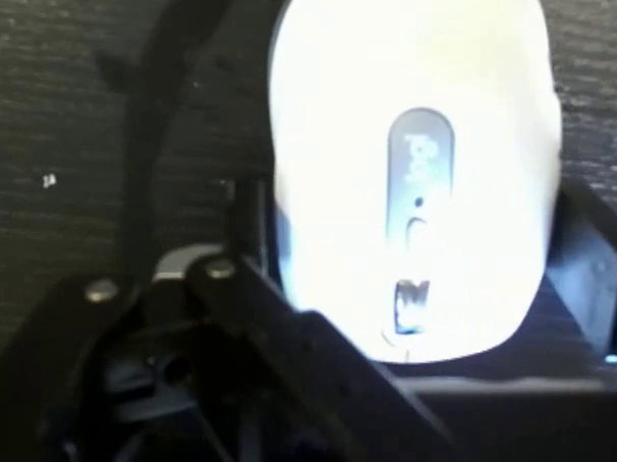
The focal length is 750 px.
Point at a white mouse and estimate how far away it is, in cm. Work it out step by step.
Position in the image: (415, 121)
Endpoints: (274, 153), (560, 135)
Apparent size = √((560 − 274)² + (153 − 135)²) = 287 px
True size ≈ 5.6 cm
Depth = focal length × true size ÷ apparent size = 750 × 5.6 ÷ 287 = 14.6 cm
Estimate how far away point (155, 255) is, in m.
0.19
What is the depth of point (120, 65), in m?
0.18
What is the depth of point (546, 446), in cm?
8.7
